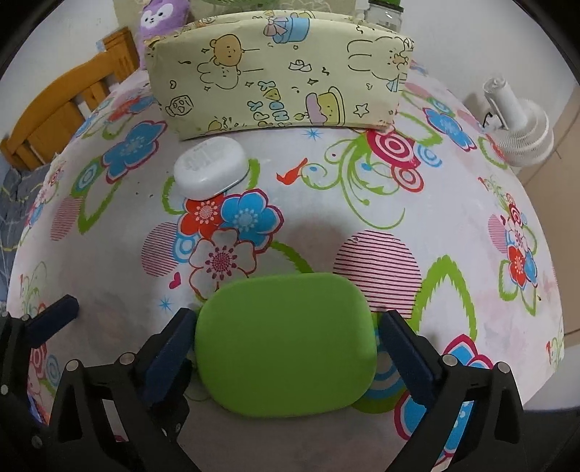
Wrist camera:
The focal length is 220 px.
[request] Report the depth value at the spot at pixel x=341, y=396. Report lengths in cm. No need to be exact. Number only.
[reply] 9
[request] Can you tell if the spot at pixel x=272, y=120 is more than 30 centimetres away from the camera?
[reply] Nope.
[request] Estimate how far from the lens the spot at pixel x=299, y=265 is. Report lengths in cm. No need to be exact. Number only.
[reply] 12
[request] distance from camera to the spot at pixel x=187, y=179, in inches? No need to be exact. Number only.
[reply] 5
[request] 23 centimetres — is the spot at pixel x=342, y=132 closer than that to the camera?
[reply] Yep.
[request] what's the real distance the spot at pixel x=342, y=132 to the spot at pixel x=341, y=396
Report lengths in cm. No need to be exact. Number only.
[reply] 19
